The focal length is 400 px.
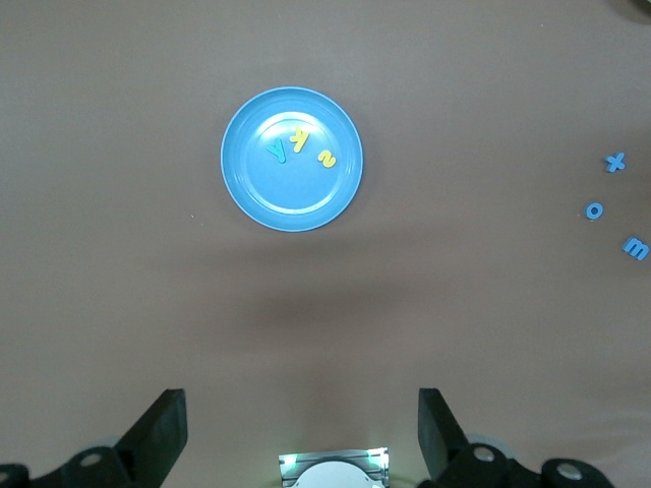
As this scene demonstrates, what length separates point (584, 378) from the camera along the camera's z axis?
667 millimetres

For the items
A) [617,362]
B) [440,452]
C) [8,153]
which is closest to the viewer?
[440,452]

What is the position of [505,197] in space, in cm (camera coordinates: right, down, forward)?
(26.5, -7.6, 59.0)

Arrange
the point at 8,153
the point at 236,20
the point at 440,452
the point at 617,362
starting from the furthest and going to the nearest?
the point at 617,362 > the point at 8,153 > the point at 236,20 > the point at 440,452

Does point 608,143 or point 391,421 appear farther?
point 391,421

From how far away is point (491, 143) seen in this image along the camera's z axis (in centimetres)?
57.1

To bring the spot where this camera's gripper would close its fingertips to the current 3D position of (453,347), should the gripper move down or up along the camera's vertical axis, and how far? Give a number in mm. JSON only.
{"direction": "down", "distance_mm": 100}

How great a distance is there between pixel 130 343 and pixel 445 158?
56.9 centimetres

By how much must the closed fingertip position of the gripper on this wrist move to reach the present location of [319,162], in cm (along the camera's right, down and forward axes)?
(-0.2, -18.6, 40.0)

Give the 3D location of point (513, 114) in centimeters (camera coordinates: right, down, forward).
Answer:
(26.5, -19.2, 56.1)

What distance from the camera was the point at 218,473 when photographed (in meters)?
0.697

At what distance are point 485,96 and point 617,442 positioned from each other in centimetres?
65.2

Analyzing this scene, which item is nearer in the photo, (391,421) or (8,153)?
(8,153)

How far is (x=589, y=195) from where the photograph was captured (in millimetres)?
592

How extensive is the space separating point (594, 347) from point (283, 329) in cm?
51.9

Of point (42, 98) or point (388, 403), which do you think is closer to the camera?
point (42, 98)

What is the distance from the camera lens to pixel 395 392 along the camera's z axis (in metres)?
0.664

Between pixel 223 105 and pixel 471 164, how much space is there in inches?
14.41

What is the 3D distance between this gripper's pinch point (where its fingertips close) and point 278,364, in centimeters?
50.4

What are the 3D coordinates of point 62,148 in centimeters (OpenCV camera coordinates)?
(-38.0, -14.2, 55.8)

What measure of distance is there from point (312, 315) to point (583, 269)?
1.428 ft

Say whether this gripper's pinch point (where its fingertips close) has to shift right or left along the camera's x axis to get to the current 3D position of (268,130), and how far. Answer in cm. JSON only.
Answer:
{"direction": "left", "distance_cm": 7.5}

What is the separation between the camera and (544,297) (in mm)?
629

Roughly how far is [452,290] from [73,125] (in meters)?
0.608

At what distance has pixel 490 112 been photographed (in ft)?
1.838

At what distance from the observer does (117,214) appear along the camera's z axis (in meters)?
0.582

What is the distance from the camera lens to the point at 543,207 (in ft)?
1.952
